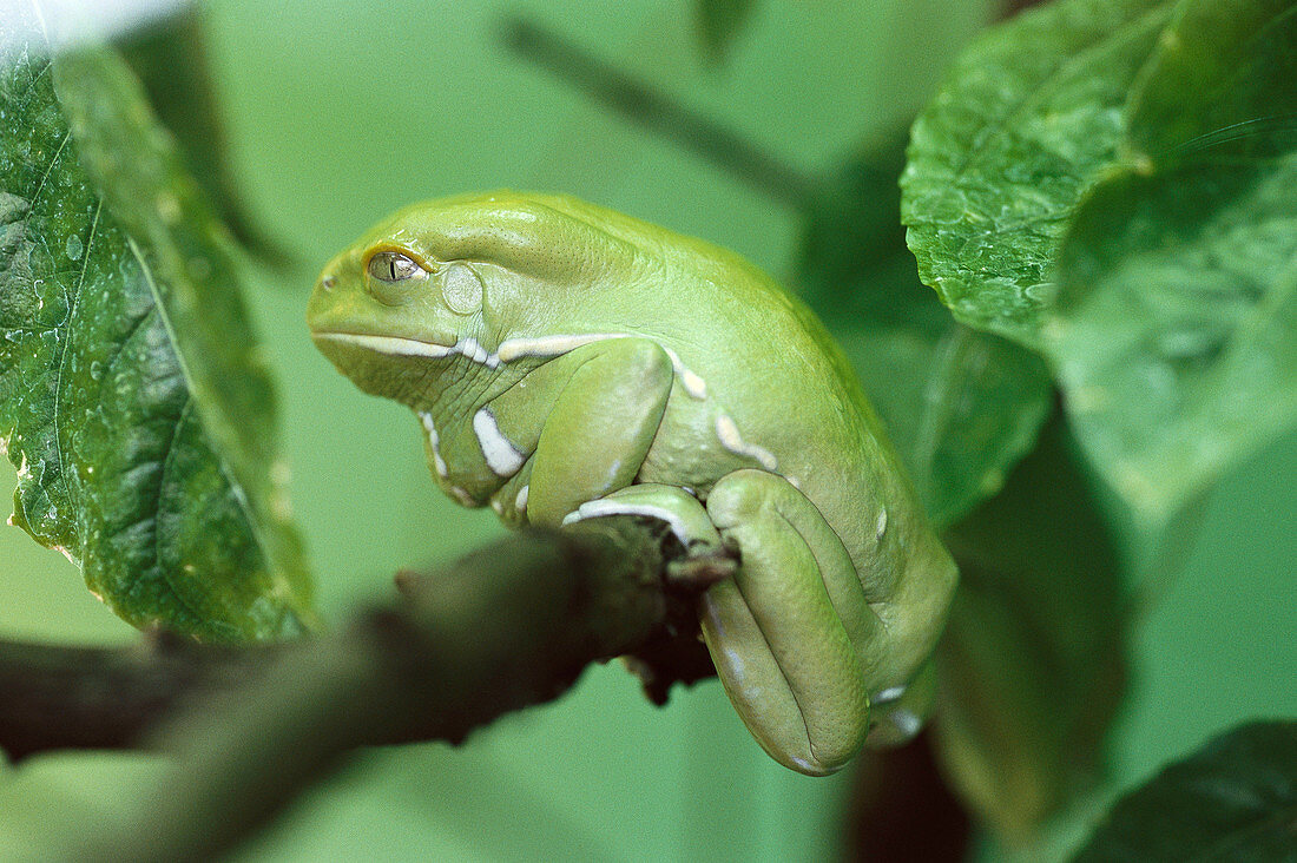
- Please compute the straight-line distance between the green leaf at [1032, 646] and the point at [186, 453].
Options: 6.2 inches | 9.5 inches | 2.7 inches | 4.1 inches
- 4.1 inches
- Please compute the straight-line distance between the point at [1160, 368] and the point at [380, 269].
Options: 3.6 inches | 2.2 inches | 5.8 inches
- 2.2 inches
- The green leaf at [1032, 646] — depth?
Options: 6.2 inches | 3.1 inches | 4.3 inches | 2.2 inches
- 6.2 inches
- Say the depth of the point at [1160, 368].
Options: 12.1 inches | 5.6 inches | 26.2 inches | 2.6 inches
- 2.6 inches
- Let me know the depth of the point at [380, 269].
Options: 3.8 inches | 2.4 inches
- 3.8 inches
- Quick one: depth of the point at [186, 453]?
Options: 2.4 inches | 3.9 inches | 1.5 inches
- 3.9 inches
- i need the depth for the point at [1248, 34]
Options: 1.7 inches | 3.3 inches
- 3.3 inches
